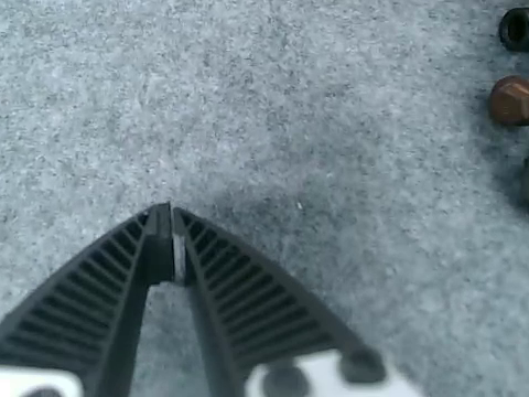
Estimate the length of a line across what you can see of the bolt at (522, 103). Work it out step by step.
True span ≈ 1.8 cm
Opposite edges: (522, 77), (522, 125)
Apparent span = 125 − 77 = 48 px
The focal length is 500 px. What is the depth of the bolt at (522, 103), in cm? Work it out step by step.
Depth = focal length × true span / apparent span = 500 × 1.8 / 48 = 18.8 cm
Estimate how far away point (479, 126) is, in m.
0.20
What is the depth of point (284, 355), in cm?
7.9
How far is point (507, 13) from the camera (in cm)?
21.7
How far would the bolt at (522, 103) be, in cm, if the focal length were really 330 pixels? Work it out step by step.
Depth = focal length × true span / apparent span = 330 × 1.8 / 48 = 12.4 cm
